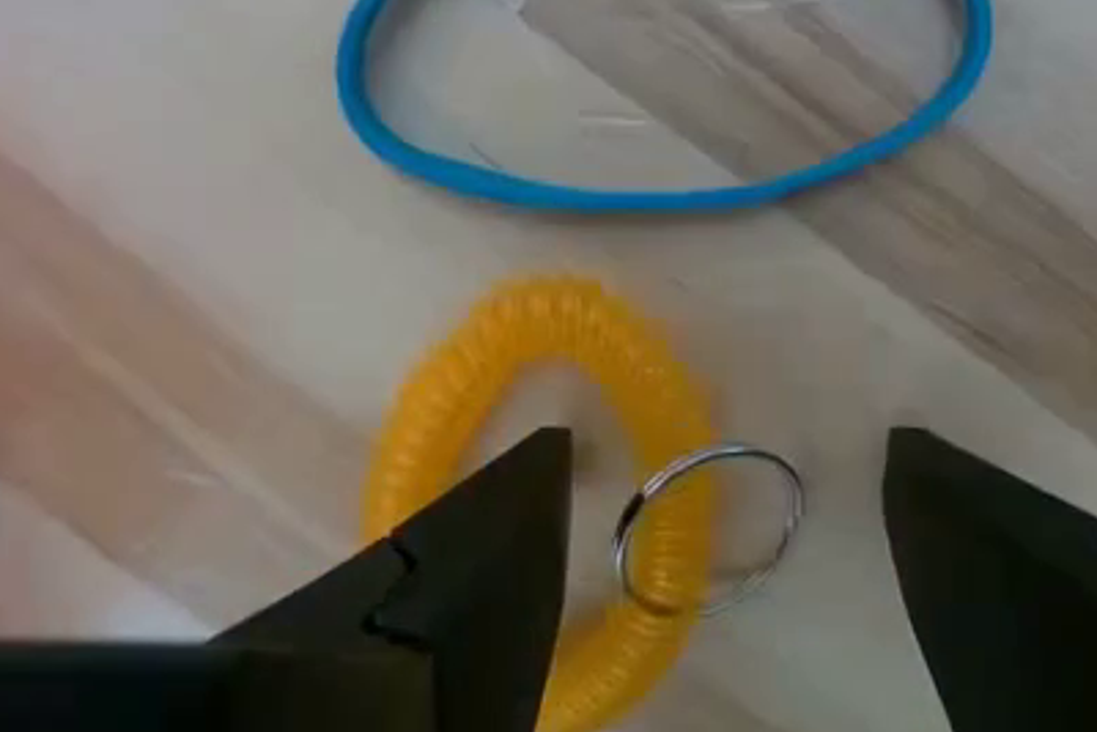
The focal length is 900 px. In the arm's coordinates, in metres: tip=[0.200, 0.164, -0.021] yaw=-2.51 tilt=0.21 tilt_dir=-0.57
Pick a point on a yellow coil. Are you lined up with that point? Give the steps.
Yellow coil: pixel (544, 319)
Where the gripper would land: (734, 462)
Gap right in the picture ≈ -0.022 m
Gap up in the picture ≈ 0.019 m
Picture right, in the arm's axes = (cos(yaw), sin(yaw)) = (cos(-2.51), sin(-2.51)) = (-0.807, -0.590)
Picture up, in the arm's axes = (-sin(yaw), cos(yaw)) = (0.590, -0.807)
Move = gap right · picture right + gap up · picture up = -0.022 · (-0.807, -0.590) + 0.019 · (0.590, -0.807) = (0.029, -0.002) m
Target = tip + move = (0.200, 0.164) + (0.029, -0.002) = (0.229, 0.162) m
Length of the move = √(0.029² + (-0.002)²) = 0.029 m
Lined up (within 0.02 m)? 0.029 ≥ 0.02, so no
